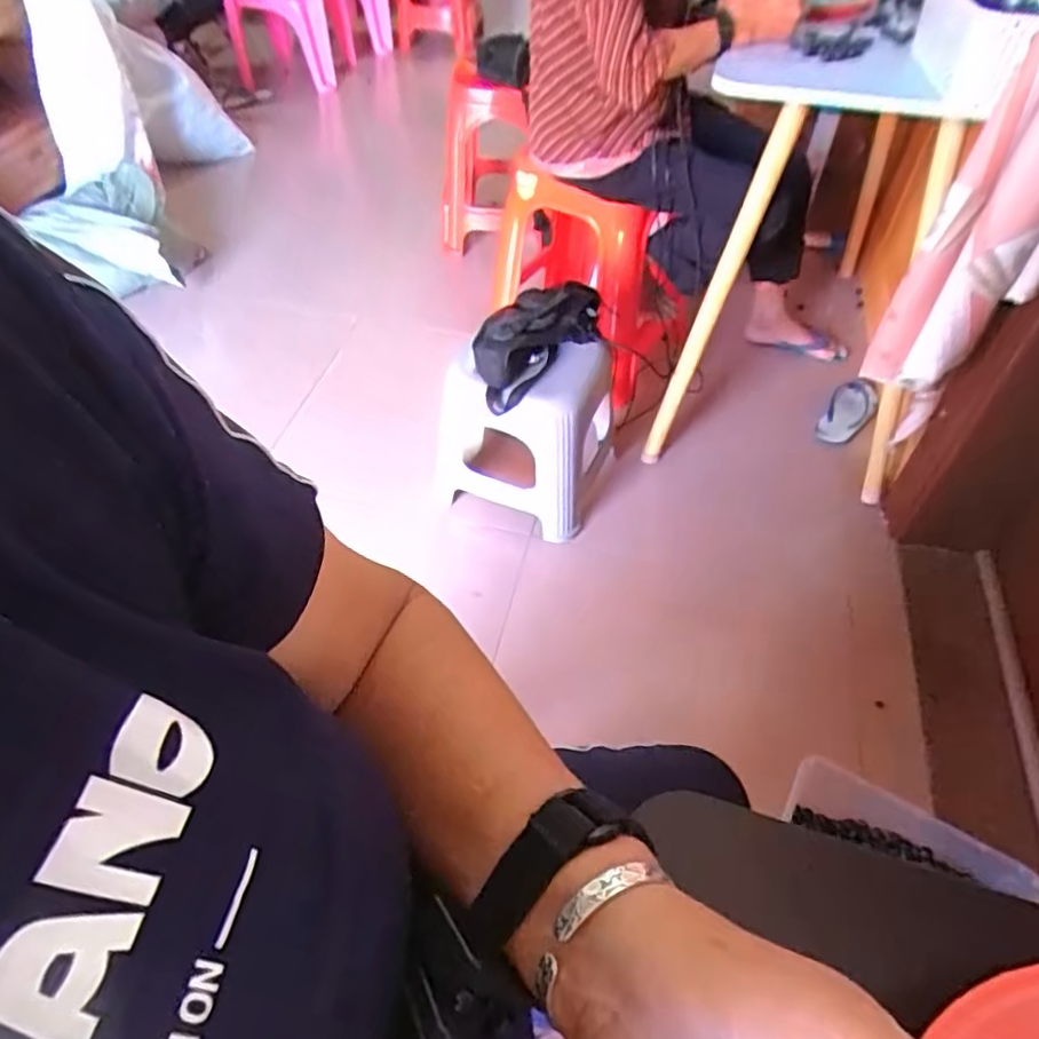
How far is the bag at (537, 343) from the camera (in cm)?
126.7
